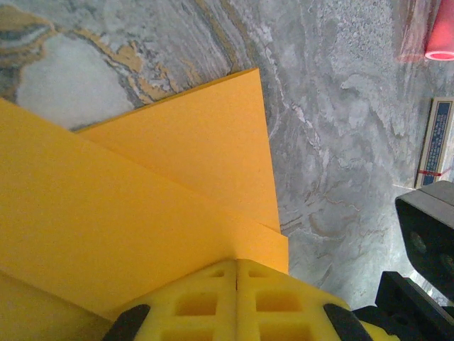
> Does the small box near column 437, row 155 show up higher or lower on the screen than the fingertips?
higher
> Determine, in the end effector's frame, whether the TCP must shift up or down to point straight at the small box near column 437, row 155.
down
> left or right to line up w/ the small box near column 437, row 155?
right
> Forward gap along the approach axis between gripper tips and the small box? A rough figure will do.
7in
